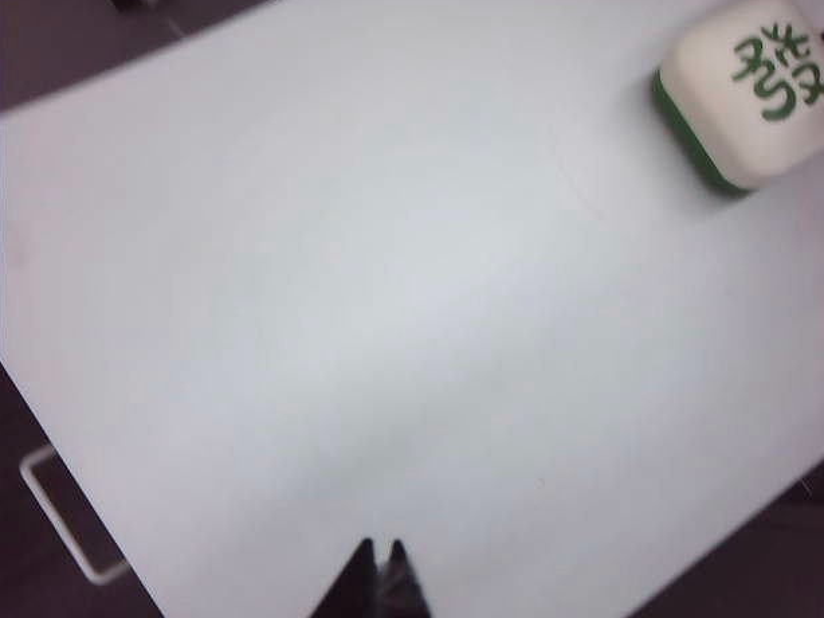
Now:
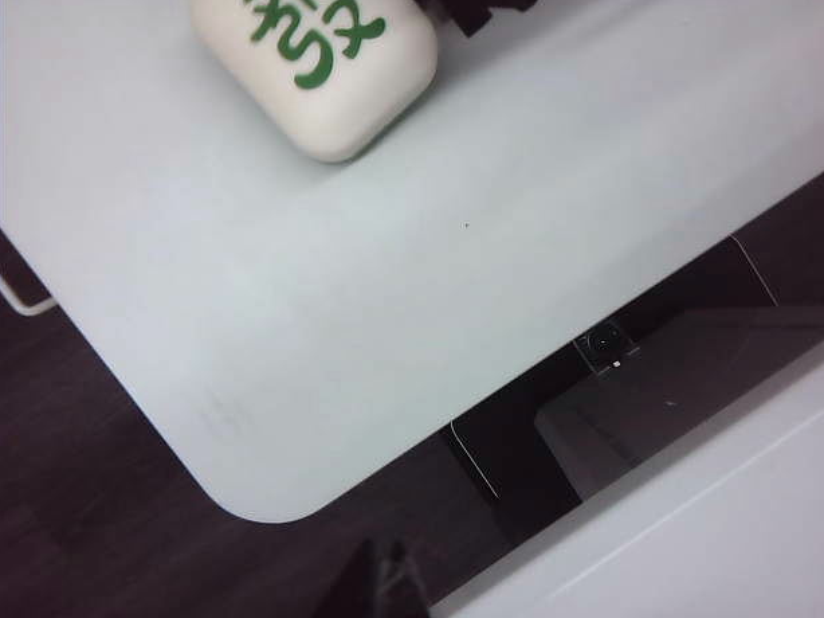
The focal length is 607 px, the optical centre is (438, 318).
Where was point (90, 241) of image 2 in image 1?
[180, 518]
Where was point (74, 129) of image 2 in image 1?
[174, 410]
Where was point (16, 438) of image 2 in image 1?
out of view
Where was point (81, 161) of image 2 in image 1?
[178, 441]
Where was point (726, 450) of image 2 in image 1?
out of view
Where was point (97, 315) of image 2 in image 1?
[179, 595]
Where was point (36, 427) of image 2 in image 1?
out of view
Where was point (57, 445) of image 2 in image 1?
out of view
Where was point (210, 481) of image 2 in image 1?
out of view
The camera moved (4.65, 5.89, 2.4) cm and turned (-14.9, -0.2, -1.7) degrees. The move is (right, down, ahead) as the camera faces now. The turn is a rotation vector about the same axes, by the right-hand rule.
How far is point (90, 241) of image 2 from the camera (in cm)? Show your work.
Match in image 1: (180, 518)
Lens distortion: small
With the camera's turn undone = (180, 518) rotated by (14.9, 0.2, 1.7) degrees = (191, 346)
Parallax in y = 346 − 241 = 105 px
Pixels from centre = 346 − 318 = 28 px
Depth = (focal length × move down − pixels from centre × move ahead) ÷ parallax = (607 × 5.89 − 28 × 2.4) ÷ 105 = (3575.23 − 67.2) ÷ 105 = 3508.03 ÷ 105 = 33.4 cm
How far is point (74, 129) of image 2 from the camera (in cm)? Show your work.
Match in image 1: (174, 410)
Lens distortion: small
With the camera's turn undone = (174, 410) rotated by (14.9, 0.2, 1.7) degrees = (177, 243)
Parallax in y = 243 − 129 = 114 px
Pixels from centre = 243 − 318 = -75 px
Depth = (focal length × move down − pixels from centre × move ahead) ÷ parallax = (607 × 5.89 − (-75) × 2.4) ÷ 114 = (3575.23 − (-180)) ÷ 114 = 3755.23 ÷ 114 = 32.9 cm
